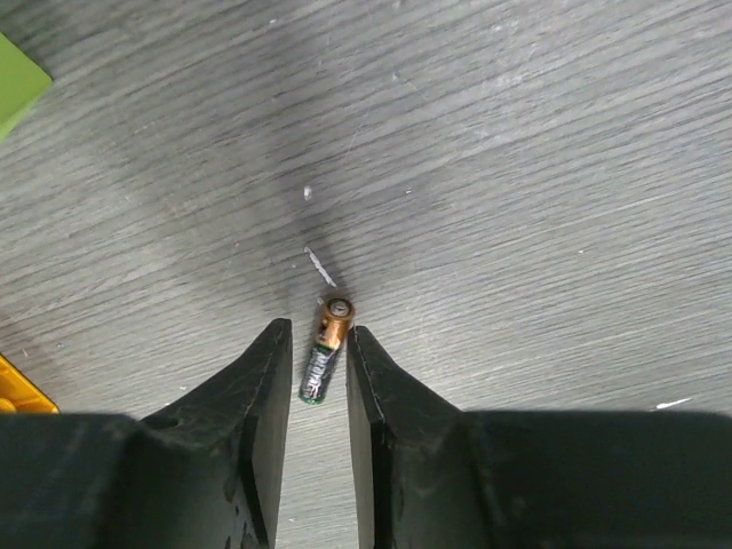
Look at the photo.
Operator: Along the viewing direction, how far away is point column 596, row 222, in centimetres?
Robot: 14.3
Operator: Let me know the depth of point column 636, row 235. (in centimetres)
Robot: 14.7
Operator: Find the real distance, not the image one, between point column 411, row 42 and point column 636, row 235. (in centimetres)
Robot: 8.7
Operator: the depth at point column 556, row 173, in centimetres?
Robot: 13.2
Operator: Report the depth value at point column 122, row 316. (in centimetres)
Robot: 15.0
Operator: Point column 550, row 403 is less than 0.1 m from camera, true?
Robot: No.
